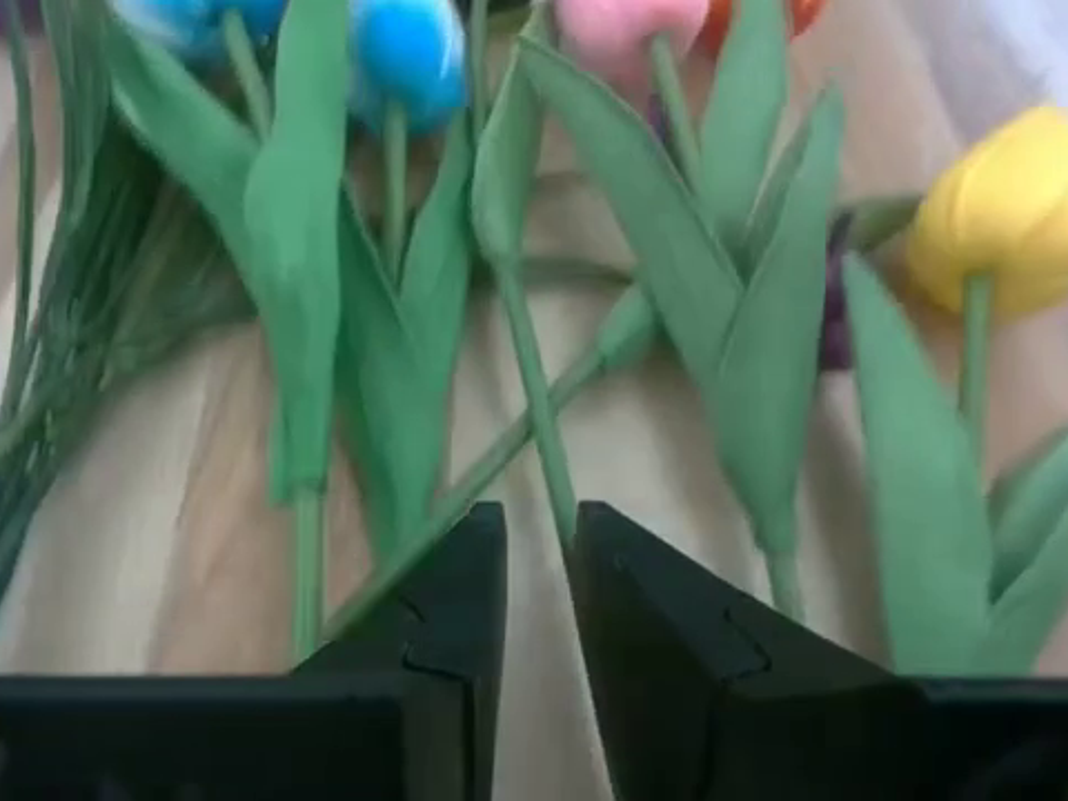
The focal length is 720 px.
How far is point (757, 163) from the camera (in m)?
0.147
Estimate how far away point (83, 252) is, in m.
0.134
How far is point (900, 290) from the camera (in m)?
0.157
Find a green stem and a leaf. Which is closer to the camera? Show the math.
Green stem: at (664, 63), depth ≈ 15.7 cm
Leaf: at (926, 486), depth ≈ 11.4 cm
Depths: 11.4 < 15.7
Closer: leaf
